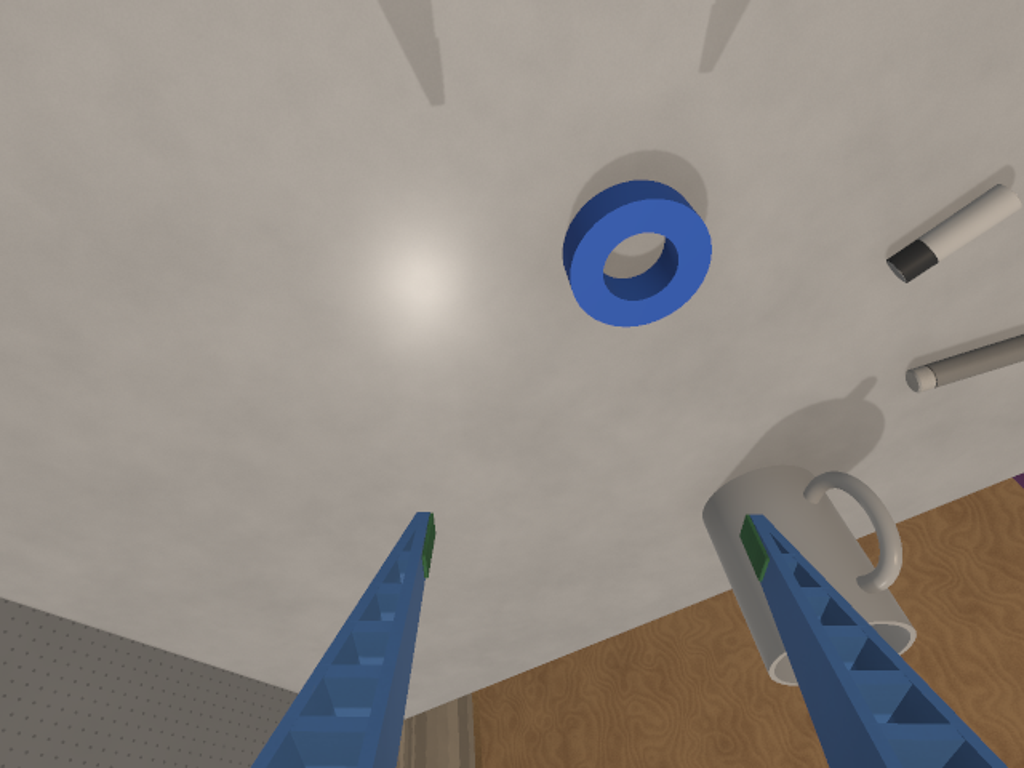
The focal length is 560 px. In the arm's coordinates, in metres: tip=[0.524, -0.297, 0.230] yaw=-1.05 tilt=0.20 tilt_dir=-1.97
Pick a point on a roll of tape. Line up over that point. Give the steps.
Roll of tape: pixel (621, 221)
Spot straight below the gripper: (528, 281)
Gap right in the picture: about 0.034 m
Gap up in the picture: about 0.036 m
Picture right, in the arm's axes = (cos(yaw), sin(yaw)) = (cos(-1.05), sin(-1.05)) = (0.498, -0.867)
Picture up, in the arm's axes = (-sin(yaw), cos(yaw)) = (0.867, 0.498)
Move = gap right * picture right + gap up * picture up = 0.034 * (0.498, -0.867) + 0.036 * (0.867, 0.498) = (0.048, -0.012) m
Goal = tip + move = (0.524, -0.297) + (0.048, -0.012) = (0.572, -0.309) m
Distance to move = sqrt(0.048^2 + (-0.012)^2) = 0.049 m
Lined up before the move (within 0.02 m)? 0.049 >= 0.02, so no
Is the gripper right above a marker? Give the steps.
Marker: pixel (967, 365)
Spot straight below the gripper: (528, 281)
Gap right in the picture: about 0.239 m
Gap up in the picture: about -0.063 m
Picture right, in the arm's axes = (cos(yaw), sin(yaw)) = (cos(-1.05), sin(-1.05)) = (0.498, -0.867)
Picture up, in the arm's axes = (-sin(yaw), cos(yaw)) = (0.867, 0.498)
Move = gap right * picture right + gap up * picture up = 0.239 * (0.498, -0.867) + (-0.063) * (0.867, 0.498) = (0.064, -0.239) m
Goal = tip + move = (0.524, -0.297) + (0.064, -0.239) = (0.588, -0.536) m
Distance to move = sqrt(0.064^2 + (-0.239)^2) = 0.247 m
Lined up (within 0.02 m)? 0.247 >= 0.02, so no
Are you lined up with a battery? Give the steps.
Battery: pixel (954, 232)
Spot straight below the gripper: (528, 281)
Gap right in the picture: about 0.188 m
Gap up in the picture: about 0.018 m
Picture right, in the arm's axes = (cos(yaw), sin(yaw)) = (cos(-1.05), sin(-1.05)) = (0.498, -0.867)
Picture up, in the arm's axes = (-sin(yaw), cos(yaw)) = (0.867, 0.498)
Move = gap right * picture right + gap up * picture up = 0.188 * (0.498, -0.867) + 0.018 * (0.867, 0.498) = (0.109, -0.154) m
Goal = tip + move = (0.524, -0.297) + (0.109, -0.154) = (0.633, -0.451) m
Distance to move = sqrt(0.109^2 + (-0.154)^2) = 0.189 m
Lined up (within 0.02 m)? 0.189 >= 0.02, so no
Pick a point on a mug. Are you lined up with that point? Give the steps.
Mug: pixel (818, 543)
Spot straight below the gripper: (528, 281)
Gap right in the picture: about 0.161 m
Gap up in the picture: about -0.149 m
Picture right, in the arm's axes = (cos(yaw), sin(yaw)) = (cos(-1.05), sin(-1.05)) = (0.498, -0.867)
Picture up, in the arm's axes = (-sin(yaw), cos(yaw)) = (0.867, 0.498)
Move = gap right * picture right + gap up * picture up = 0.161 * (0.498, -0.867) + (-0.149) * (0.867, 0.498) = (-0.049, -0.214) m
Goal = tip + move = (0.524, -0.297) + (-0.049, -0.214) = (0.475, -0.511) m
Distance to move = sqrt((-0.049)^2 + (-0.214)^2) = 0.220 m
Lined up (within 0.02 m)? 0.220 >= 0.02, so no
